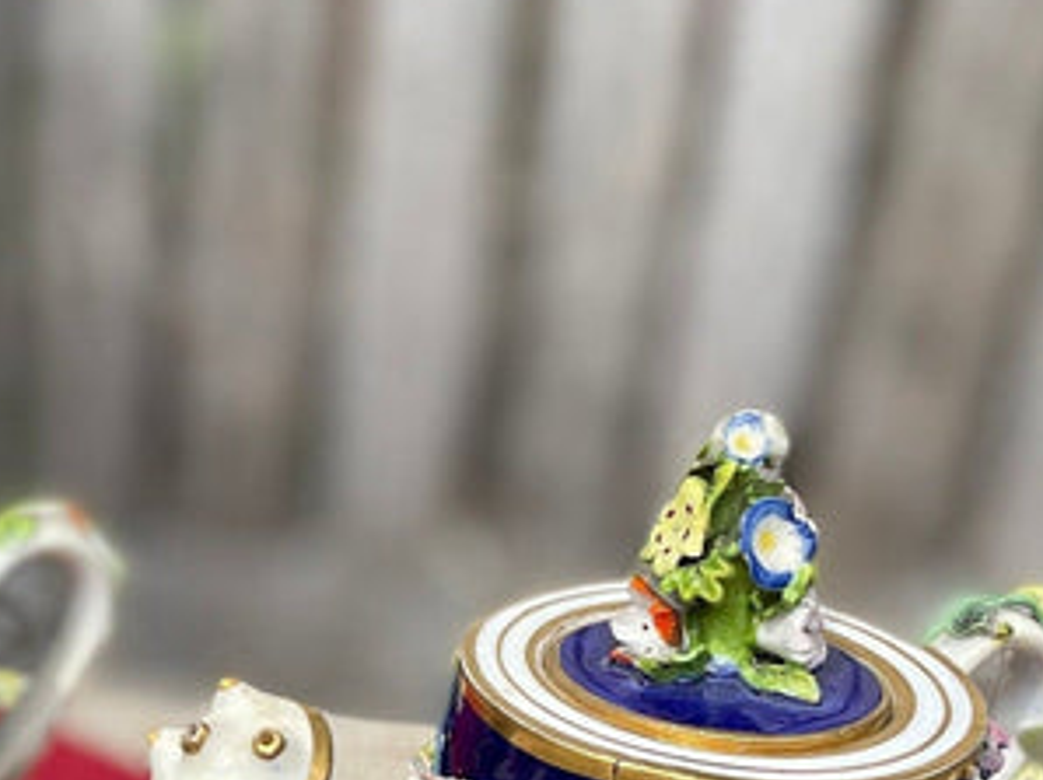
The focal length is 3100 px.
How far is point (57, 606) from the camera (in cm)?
49.2
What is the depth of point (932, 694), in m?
0.399
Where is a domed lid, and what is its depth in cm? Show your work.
Location: (726, 659)
Endpoints: (481, 624), (985, 715)
Apparent size = sqrt((985 - 481)**2 + (715 - 624)**2) = 512 px
True size ~ 6.5 cm
Depth = focal length * true size / apparent size = 3100 * 6.5 / 512 = 39.4 cm
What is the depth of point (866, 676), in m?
0.400
